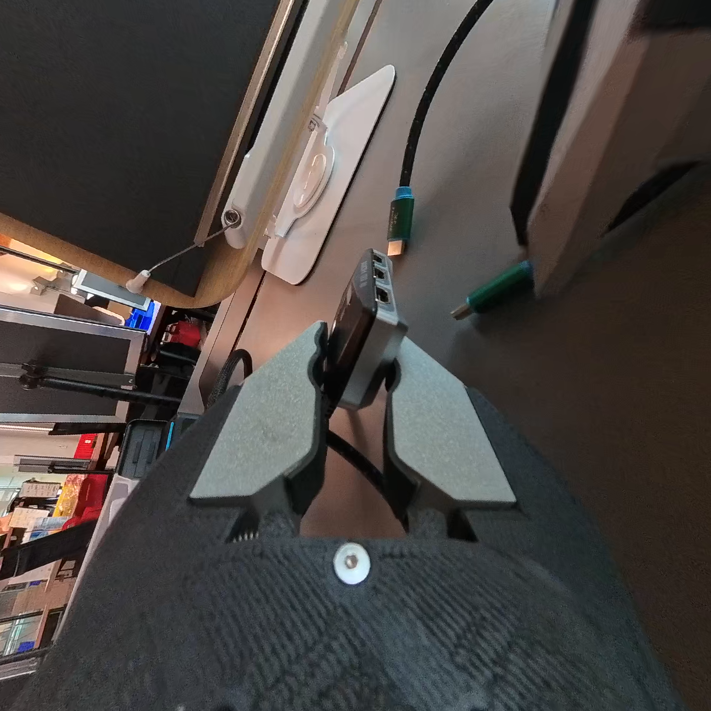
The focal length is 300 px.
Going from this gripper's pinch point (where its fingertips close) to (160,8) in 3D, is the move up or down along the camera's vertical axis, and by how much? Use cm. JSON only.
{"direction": "up", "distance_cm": 20.0}

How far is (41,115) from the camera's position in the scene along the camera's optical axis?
0.630 feet

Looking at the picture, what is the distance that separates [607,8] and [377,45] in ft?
1.224

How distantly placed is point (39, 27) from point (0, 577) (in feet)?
9.198

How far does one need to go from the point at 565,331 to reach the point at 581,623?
101 mm

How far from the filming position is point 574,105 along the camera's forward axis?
0.071m

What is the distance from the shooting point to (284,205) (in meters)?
0.397

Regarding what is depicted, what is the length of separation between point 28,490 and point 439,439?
5.296m

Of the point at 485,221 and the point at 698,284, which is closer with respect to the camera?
the point at 698,284

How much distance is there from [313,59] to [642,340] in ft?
0.794

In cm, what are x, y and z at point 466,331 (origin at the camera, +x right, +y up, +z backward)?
(5.6, 1.2, -15.1)

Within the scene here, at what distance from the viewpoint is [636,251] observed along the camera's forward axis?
0.353 feet

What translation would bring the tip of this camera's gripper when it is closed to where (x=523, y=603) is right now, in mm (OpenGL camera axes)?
(26, -53, 107)

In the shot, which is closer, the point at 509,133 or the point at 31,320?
the point at 509,133

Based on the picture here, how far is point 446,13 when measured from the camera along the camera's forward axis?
0.789 ft

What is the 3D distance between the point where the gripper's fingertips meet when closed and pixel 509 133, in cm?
13.7

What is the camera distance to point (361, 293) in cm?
10.9

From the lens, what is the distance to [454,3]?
0.234 meters

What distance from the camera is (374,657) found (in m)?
0.041

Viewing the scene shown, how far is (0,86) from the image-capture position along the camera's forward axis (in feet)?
0.623

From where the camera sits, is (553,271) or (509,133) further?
(509,133)

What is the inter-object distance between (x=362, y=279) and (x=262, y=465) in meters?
0.082

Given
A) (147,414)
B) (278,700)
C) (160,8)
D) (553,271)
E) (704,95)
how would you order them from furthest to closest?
(147,414), (160,8), (553,271), (704,95), (278,700)

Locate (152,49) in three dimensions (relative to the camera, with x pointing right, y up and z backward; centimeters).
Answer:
(-12.8, 19.3, -18.8)

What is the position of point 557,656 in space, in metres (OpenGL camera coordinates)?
(0.028, -0.041, -0.041)

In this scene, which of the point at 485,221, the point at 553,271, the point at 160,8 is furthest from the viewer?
the point at 160,8

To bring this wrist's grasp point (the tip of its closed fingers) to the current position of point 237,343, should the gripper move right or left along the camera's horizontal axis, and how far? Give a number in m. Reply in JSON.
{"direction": "left", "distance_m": 0.170}
